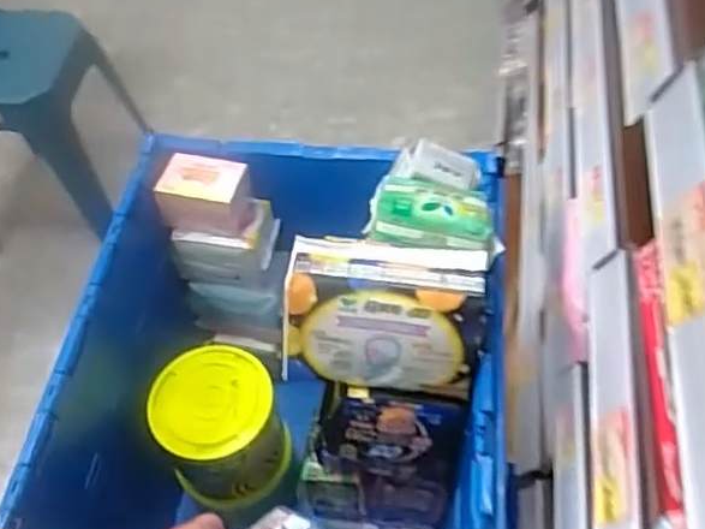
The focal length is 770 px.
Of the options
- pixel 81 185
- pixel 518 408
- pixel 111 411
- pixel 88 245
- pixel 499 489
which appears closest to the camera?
pixel 499 489

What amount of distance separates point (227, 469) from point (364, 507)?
0.515 feet

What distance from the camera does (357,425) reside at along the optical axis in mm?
743

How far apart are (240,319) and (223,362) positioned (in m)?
0.163

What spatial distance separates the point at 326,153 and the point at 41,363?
121.3 cm

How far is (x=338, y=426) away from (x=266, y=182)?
35.0 centimetres

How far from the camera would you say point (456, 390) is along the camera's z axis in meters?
0.709

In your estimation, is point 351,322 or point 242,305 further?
point 242,305

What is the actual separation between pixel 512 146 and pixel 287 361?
1.148 metres

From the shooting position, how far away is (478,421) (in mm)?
681

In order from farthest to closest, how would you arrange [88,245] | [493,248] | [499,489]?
[88,245] > [493,248] > [499,489]

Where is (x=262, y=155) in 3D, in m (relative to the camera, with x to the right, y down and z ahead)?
(-0.109, -0.131, 0.930)

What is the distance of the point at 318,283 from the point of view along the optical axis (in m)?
0.691

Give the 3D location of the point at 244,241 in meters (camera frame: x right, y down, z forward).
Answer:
(-0.130, -0.028, 0.926)

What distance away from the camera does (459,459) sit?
76.4 centimetres

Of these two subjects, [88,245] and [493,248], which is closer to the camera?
[493,248]

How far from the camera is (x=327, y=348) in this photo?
0.697 meters

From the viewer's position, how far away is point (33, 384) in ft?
5.942

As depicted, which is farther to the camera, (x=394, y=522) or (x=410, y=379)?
(x=394, y=522)

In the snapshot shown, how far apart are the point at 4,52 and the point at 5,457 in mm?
935

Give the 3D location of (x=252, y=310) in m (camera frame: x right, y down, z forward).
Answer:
(-0.133, 0.062, 1.026)

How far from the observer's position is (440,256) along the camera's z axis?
70.2cm

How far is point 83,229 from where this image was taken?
2.032m
